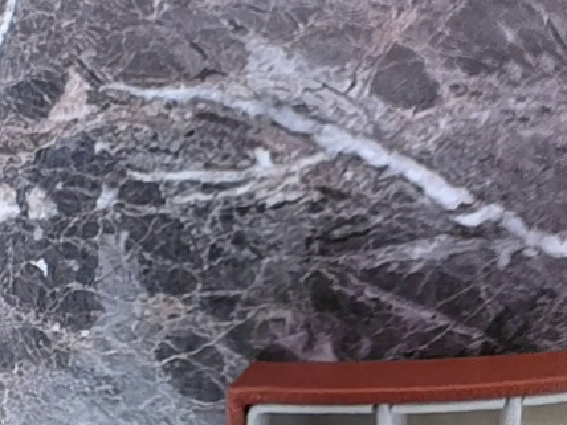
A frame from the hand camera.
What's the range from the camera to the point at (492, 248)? 9.8 cm
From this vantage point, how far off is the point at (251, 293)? 10.1 cm
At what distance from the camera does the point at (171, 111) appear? 10.7 cm
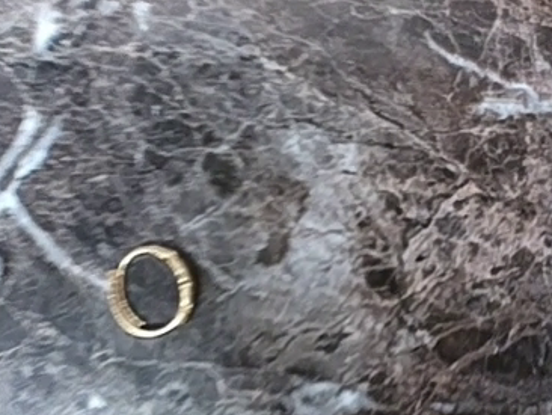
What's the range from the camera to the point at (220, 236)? 11.0 cm
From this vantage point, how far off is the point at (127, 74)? 12.0 cm
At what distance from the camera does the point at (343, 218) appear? 10.5 cm
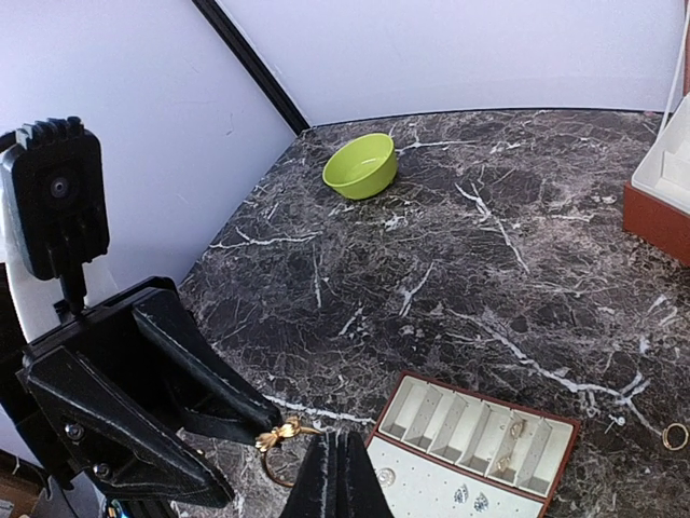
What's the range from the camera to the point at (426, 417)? 27.2 cm
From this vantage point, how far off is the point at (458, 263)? 37.3 cm
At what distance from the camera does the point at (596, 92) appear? 38.9 cm
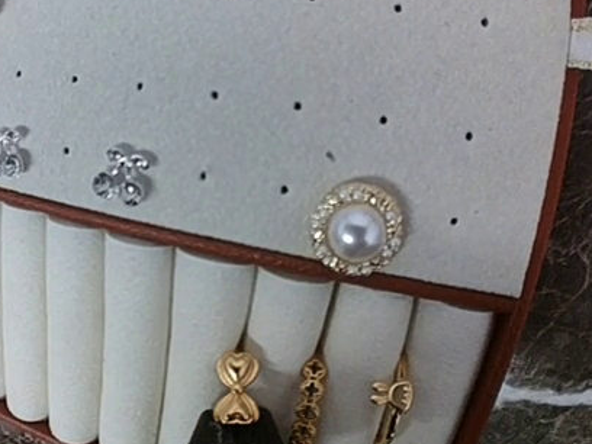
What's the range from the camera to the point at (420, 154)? 7.9 cm
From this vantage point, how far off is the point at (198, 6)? 7.9 cm
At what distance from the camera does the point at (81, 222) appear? 9.0 cm
